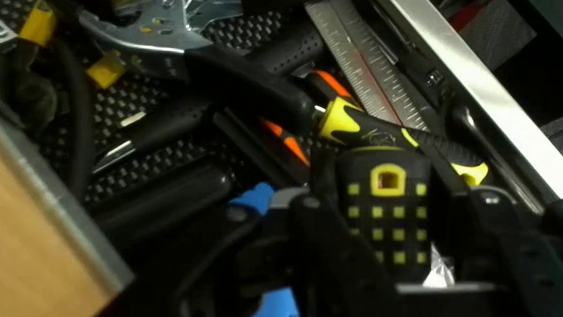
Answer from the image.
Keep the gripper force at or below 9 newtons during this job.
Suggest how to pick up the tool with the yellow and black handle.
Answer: Grip it around the handle
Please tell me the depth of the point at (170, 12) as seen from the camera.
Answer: 243 mm.
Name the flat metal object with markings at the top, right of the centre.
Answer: A metal ruler
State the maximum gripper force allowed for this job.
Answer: The maximum gripper force allowed is 9 newtons.
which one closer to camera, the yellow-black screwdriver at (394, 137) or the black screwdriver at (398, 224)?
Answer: The black screwdriver.
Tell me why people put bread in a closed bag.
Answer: A closed bag keeps the bread from drying out too quickly.
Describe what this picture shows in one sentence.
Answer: A cluttered drawer of hand tools, many with black handles, is seen from above with dark gripper parts at the bottom.
